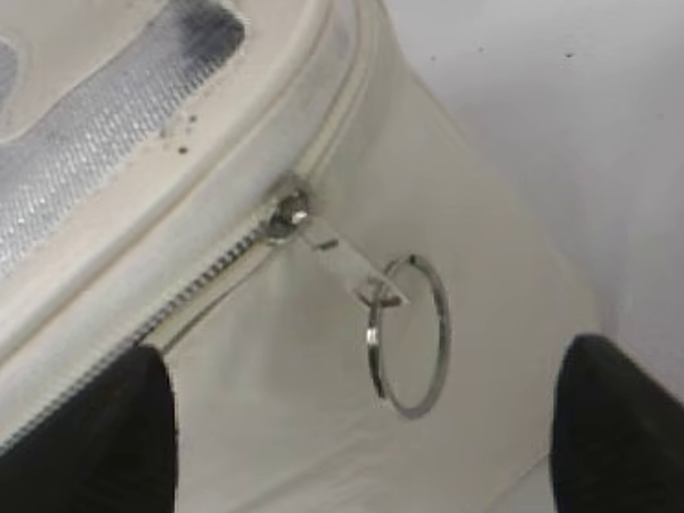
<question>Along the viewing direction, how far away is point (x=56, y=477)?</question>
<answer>8.7 cm</answer>
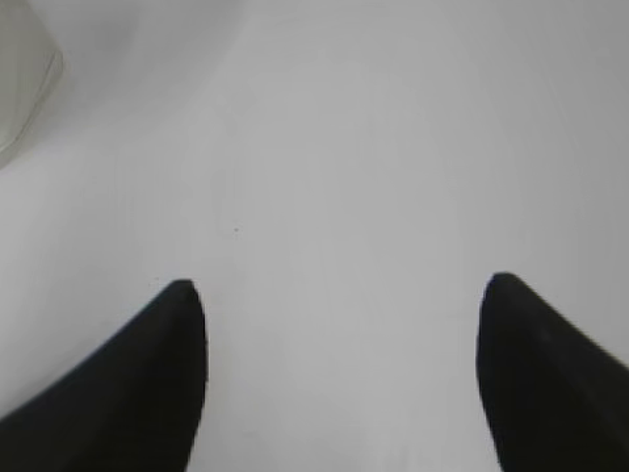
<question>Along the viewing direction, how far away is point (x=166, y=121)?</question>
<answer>45.9 cm</answer>
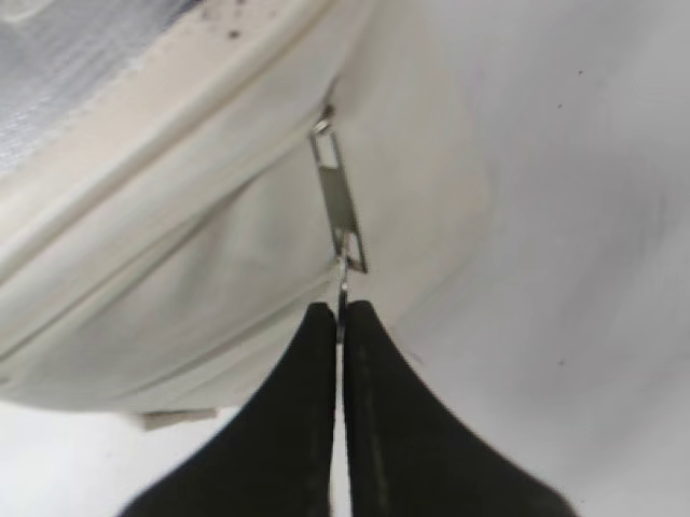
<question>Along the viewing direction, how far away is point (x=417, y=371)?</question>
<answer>22.1 cm</answer>
